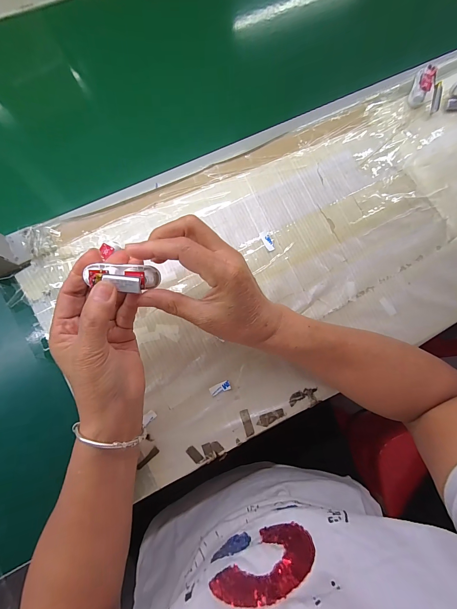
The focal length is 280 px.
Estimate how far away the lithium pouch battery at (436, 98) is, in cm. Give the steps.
Endpoints: (439, 81), (434, 113)
Real size: about 4.5 cm
Apparent size = sqrt((439 - 434)^2 + (113 - 81)^2) = 32 px
Distance from the camera = focal length * real size / apparent size = 280 * 4.5 / 32 = 39.4 cm
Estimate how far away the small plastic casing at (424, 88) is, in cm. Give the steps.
Endpoints: (430, 64), (415, 108)
Real size: about 6.6 cm
Apparent size = sqrt((430 - 415)^2 + (108 - 64)^2) = 46 px
Distance from the camera = focal length * real size / apparent size = 280 * 6.6 / 46 = 40.2 cm
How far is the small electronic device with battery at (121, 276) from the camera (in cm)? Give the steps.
Endpoints: (82, 277), (161, 280)
Real size: about 6.6 cm
Apparent size = sqrt((161 - 82)^2 + (280 - 277)^2) = 79 px
Distance from the camera = focal length * real size / apparent size = 280 * 6.6 / 79 = 23.4 cm
